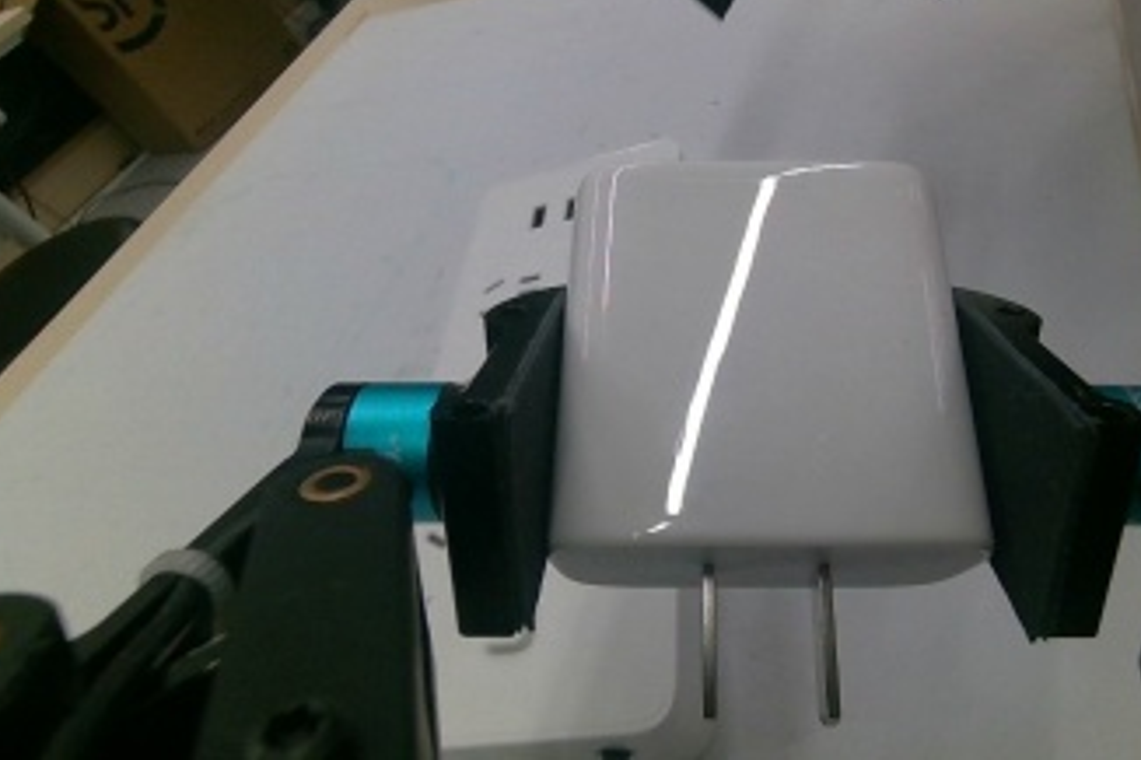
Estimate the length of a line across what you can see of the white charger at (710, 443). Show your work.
True size ≈ 5.0 cm
Edge pixels: (558, 443), (974, 443)
Size in the image = 974 − 558 = 416 px
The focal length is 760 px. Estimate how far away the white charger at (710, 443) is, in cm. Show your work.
Depth = focal length × true size ÷ size in the image = 760 × 5.0 ÷ 416 = 9.1 cm
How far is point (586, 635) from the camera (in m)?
0.180
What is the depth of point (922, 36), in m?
0.347
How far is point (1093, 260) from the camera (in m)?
0.241
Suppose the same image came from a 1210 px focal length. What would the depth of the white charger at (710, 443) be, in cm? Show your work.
Depth = focal length × true size ÷ size in the image = 1210 × 5.0 ÷ 416 = 14.5 cm
